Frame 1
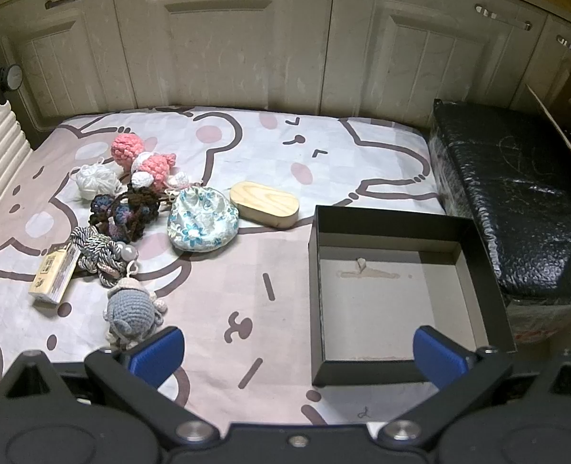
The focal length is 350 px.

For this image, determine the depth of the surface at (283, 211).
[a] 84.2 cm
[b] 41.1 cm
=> b
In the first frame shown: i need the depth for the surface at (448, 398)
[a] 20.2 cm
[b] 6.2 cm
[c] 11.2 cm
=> b
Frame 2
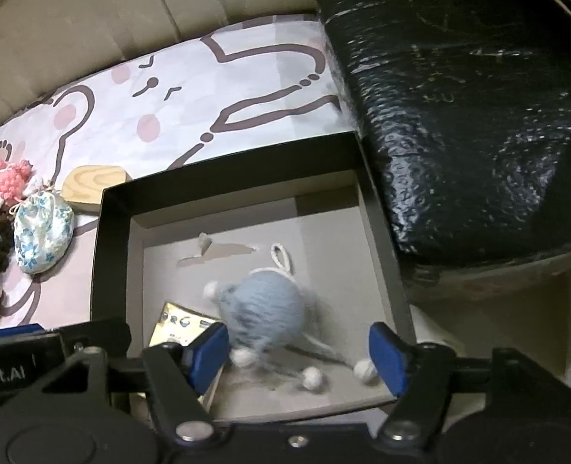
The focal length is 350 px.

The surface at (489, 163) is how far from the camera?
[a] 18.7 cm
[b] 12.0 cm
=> a
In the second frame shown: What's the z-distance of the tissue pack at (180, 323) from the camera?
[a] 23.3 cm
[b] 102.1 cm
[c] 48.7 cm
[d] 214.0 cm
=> a
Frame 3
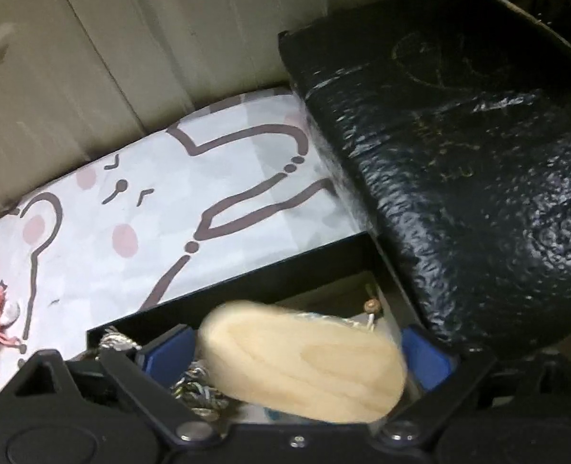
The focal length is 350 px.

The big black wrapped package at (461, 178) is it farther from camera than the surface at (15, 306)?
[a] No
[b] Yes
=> a
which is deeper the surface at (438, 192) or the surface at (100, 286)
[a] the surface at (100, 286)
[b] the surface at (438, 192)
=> a
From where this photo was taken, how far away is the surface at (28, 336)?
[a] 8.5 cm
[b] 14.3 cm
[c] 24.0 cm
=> c
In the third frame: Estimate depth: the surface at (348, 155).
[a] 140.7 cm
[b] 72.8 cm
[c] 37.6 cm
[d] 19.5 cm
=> d
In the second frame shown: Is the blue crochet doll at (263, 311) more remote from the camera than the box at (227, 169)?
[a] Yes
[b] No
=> b
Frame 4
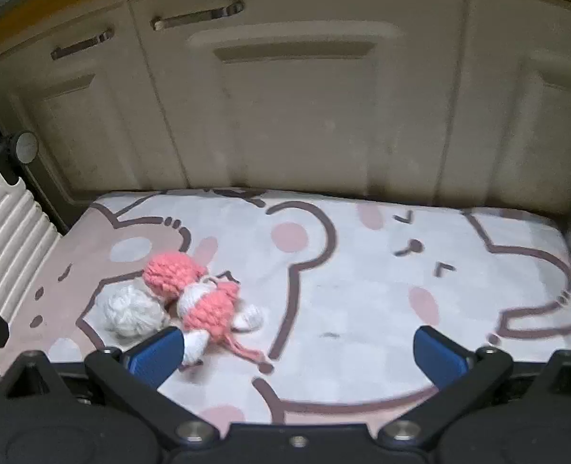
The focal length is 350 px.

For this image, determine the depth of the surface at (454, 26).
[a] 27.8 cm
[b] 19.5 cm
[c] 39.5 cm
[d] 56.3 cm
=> a
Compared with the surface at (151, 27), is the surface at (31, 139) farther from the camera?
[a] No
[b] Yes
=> b
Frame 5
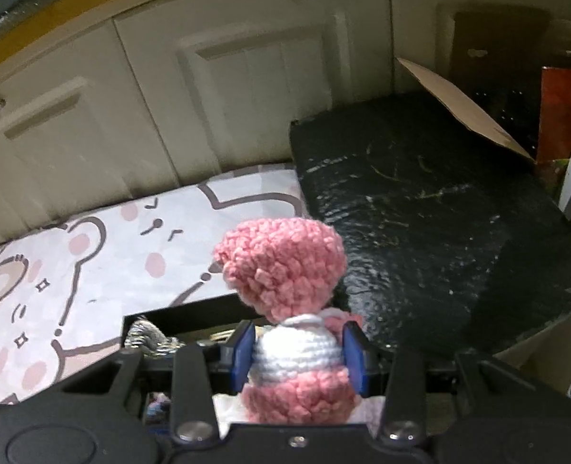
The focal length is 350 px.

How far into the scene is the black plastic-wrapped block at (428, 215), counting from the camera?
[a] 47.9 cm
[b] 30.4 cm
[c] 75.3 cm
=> b
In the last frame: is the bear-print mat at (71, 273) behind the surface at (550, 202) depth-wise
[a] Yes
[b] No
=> a
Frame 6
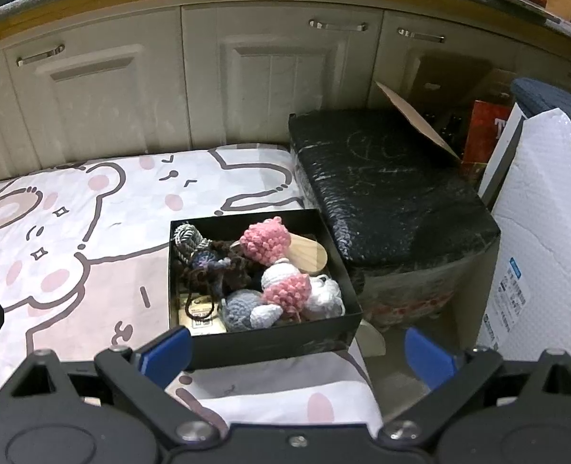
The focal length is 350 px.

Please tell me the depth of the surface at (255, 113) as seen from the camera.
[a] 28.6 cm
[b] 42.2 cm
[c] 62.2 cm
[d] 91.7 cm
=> c
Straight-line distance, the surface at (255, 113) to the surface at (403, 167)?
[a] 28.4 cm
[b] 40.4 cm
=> a
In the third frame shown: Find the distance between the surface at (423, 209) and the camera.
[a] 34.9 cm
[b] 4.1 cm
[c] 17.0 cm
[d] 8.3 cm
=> c
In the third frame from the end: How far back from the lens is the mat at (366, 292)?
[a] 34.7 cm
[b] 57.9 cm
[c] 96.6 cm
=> a
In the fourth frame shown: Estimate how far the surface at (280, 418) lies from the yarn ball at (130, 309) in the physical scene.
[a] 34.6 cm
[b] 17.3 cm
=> b
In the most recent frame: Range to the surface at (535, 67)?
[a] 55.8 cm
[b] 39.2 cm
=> a
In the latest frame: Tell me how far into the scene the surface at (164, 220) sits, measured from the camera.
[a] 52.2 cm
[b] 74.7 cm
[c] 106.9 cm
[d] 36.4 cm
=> a
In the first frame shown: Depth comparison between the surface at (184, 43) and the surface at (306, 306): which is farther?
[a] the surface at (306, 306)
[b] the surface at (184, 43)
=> b
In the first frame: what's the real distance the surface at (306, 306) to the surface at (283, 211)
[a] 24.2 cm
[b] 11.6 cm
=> b
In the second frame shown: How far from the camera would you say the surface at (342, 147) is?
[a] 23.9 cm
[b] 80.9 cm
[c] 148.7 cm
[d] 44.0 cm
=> a
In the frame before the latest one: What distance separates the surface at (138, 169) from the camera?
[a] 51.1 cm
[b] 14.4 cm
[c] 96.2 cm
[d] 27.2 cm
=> a
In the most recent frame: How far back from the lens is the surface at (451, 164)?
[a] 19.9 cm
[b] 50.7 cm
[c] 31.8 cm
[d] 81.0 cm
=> b
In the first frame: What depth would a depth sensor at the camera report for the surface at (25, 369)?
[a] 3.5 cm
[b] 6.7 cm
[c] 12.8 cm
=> b
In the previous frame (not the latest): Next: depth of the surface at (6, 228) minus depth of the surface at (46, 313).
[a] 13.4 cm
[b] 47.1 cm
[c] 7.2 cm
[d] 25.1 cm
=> a
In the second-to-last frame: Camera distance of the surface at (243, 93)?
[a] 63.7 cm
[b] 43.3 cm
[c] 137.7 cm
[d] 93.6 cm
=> b
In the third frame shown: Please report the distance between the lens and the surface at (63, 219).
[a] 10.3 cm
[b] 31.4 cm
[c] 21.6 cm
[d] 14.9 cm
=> b
